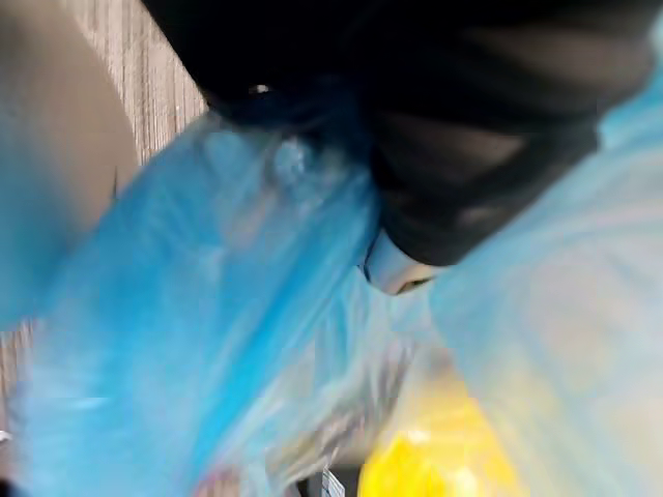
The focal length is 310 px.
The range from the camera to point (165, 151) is 7.7 centimetres.
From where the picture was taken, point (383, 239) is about 7.6 centimetres away.
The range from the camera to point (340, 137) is 7.0 centimetres.
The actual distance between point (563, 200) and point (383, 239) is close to 11.0 centimetres.
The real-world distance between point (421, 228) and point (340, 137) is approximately 2.7 centimetres.
